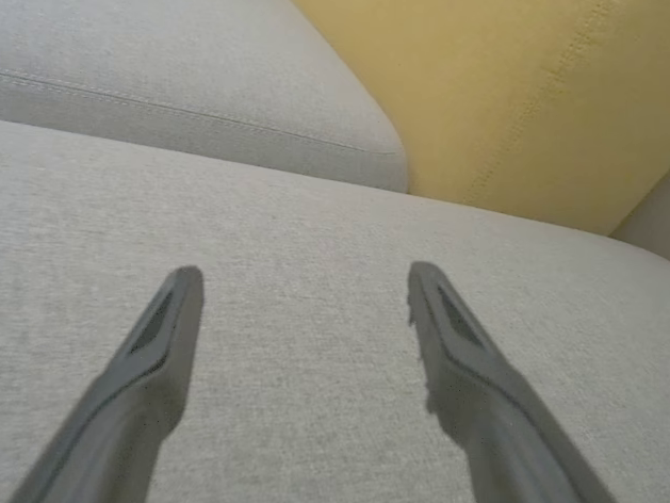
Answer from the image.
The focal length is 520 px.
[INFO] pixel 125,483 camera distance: 6.8 cm
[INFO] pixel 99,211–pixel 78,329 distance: 7.7 cm
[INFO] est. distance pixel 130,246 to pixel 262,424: 10.0 cm
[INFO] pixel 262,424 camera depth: 18.2 cm
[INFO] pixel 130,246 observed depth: 22.4 cm
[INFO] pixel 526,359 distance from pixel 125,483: 24.9 cm
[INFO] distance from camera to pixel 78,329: 17.9 cm
